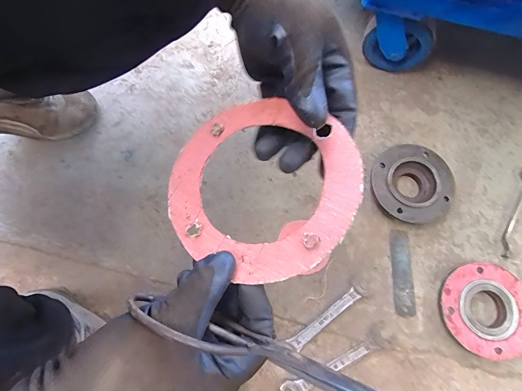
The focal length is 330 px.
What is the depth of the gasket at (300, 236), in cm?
26.2
